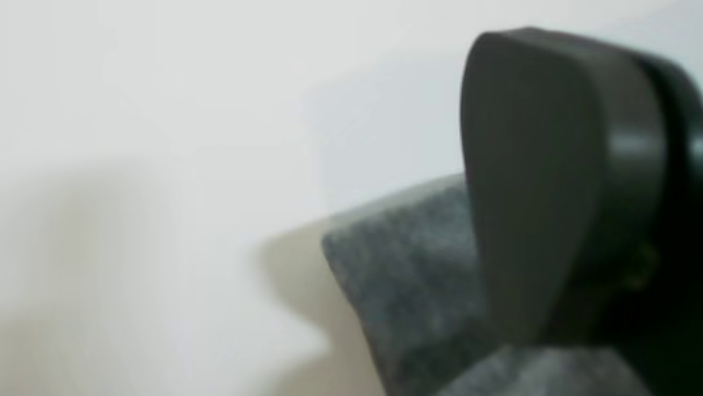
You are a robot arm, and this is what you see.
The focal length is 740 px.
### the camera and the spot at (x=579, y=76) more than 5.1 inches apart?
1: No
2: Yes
1

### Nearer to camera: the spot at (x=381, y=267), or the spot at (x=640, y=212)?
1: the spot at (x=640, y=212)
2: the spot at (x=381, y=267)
1

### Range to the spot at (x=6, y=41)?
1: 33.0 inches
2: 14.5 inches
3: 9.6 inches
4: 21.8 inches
3

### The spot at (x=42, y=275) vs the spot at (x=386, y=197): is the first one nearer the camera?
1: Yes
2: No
2

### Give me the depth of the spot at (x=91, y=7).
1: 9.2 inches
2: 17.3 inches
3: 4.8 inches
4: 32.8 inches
1

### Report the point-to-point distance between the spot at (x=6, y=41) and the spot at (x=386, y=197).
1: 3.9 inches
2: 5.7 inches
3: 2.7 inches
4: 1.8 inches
2

